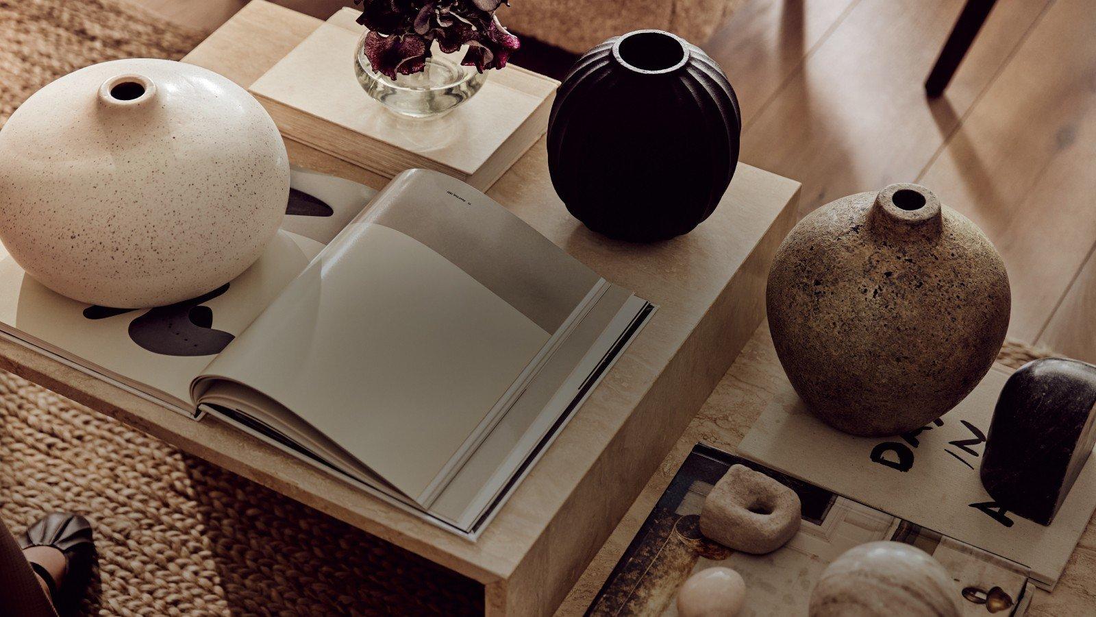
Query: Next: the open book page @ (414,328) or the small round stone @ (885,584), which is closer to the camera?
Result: small round stone
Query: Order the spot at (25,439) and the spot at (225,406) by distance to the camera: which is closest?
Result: spot at (225,406)
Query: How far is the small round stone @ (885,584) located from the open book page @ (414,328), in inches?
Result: 14.5
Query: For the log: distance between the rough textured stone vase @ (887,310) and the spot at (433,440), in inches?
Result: 12.8
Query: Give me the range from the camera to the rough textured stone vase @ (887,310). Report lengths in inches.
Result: 43.1
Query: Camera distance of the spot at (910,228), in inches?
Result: 42.7
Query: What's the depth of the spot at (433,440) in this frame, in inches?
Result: 42.0
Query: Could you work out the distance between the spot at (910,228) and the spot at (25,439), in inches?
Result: 31.8
